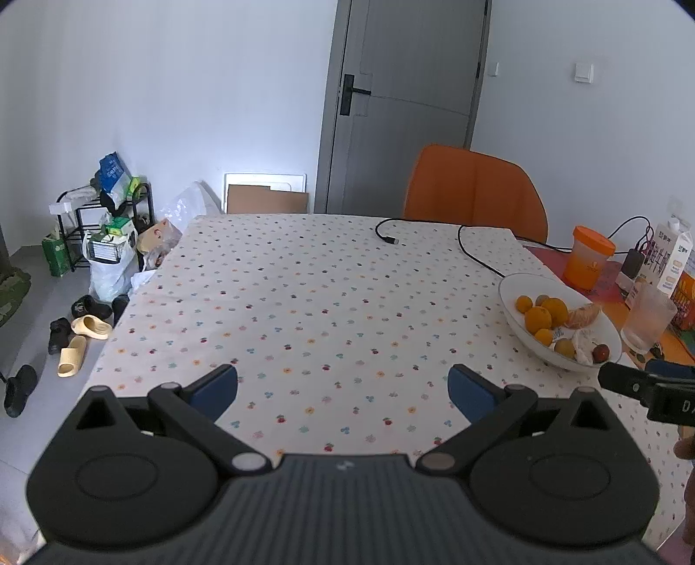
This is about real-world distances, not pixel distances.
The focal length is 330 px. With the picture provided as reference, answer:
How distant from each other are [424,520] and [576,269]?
673 mm

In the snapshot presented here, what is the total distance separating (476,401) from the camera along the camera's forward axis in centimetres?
10.5

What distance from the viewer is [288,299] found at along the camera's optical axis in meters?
0.384

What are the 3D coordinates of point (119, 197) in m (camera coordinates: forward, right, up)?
(1.390, -1.229, 0.509)

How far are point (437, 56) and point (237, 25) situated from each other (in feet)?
3.595

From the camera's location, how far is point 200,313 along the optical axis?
0.342 m

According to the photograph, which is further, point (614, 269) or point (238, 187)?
point (238, 187)

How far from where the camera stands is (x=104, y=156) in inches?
50.12

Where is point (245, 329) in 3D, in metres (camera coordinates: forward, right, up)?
(0.330, -0.106, -0.041)

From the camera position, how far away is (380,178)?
5.785ft

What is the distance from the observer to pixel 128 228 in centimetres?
136.0

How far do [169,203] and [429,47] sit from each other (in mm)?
1668

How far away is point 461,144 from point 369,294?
1691mm

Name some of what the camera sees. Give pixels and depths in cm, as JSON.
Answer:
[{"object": "dotted tablecloth", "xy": [282, 296], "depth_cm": 39.0}]

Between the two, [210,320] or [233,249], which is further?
[233,249]

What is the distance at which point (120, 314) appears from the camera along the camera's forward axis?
1.333 meters

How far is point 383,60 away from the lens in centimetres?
139.6

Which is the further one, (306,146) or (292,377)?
(306,146)
